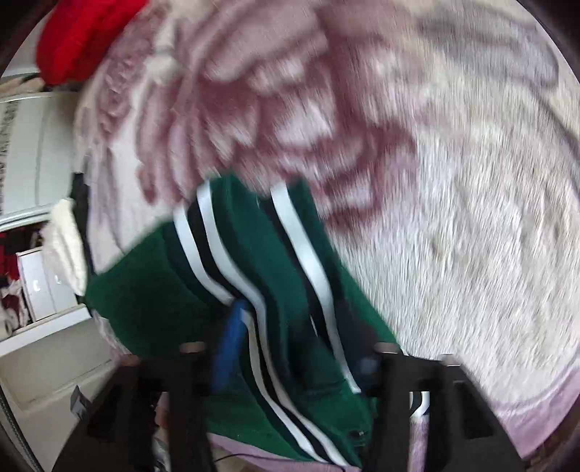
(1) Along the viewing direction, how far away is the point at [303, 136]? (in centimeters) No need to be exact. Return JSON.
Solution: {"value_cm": 17}
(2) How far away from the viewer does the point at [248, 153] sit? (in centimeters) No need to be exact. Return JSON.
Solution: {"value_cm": 20}
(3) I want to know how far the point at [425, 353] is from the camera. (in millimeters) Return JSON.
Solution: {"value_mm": 155}
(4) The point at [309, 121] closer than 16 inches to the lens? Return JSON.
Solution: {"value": true}
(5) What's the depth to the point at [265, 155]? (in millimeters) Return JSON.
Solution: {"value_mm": 189}
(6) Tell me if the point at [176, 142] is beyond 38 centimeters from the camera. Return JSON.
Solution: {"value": false}
